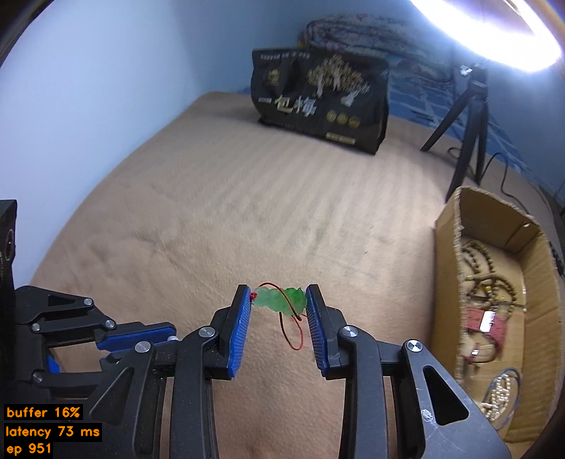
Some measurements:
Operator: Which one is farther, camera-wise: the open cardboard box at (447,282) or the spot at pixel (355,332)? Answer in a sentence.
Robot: Out of the open cardboard box at (447,282) and the spot at pixel (355,332), the one further from the camera is the open cardboard box at (447,282).
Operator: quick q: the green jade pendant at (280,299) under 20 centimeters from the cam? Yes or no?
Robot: yes
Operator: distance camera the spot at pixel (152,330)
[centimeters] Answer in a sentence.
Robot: From the lens, the spot at pixel (152,330) is about 11.5 centimeters away.
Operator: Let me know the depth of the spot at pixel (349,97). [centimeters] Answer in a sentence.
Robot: In this image, the depth of the spot at pixel (349,97) is roughly 25.0 centimeters.
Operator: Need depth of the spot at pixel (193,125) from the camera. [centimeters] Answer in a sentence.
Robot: Measured from the camera, the spot at pixel (193,125) is 40.3 centimeters away.
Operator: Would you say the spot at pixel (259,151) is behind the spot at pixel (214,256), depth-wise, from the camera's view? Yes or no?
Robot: yes
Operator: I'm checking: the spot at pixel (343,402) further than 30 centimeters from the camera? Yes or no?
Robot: no
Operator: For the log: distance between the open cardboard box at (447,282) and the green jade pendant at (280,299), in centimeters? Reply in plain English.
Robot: Straight-line distance, the open cardboard box at (447,282) to the green jade pendant at (280,299): 13.3 centimeters.
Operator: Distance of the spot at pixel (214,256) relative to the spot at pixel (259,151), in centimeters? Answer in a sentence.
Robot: Measured point to point, the spot at pixel (259,151) and the spot at pixel (214,256) are 18.2 centimeters apart.
